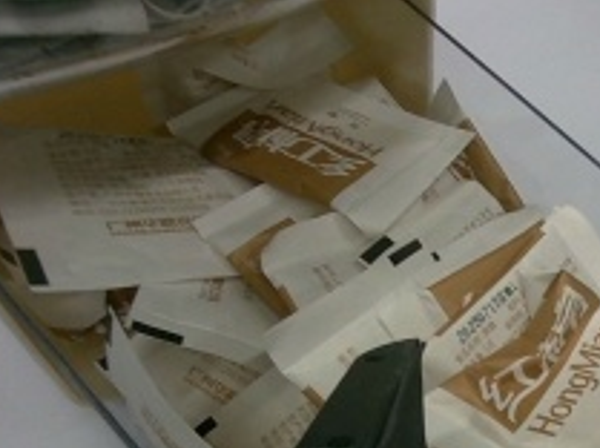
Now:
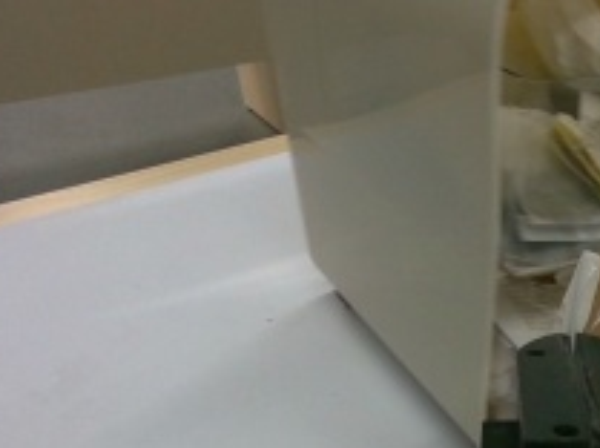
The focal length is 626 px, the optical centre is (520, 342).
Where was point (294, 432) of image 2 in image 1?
out of view
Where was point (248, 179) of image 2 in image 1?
out of view
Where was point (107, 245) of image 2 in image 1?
out of view
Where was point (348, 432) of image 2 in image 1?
out of view
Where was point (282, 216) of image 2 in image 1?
out of view
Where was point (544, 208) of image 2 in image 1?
out of view
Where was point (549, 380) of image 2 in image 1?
on the gripper
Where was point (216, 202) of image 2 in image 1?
out of view
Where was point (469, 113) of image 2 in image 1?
out of view
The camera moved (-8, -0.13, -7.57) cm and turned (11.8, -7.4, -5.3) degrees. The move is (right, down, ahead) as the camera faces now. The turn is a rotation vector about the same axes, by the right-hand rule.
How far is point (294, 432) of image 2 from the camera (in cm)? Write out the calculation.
In image 1: out of view, so can't triangulate
Depth by eye ≈ 26.9 cm
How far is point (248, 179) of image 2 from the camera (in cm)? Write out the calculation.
In image 1: out of view, so can't triangulate
Depth by eye ≈ 42.7 cm
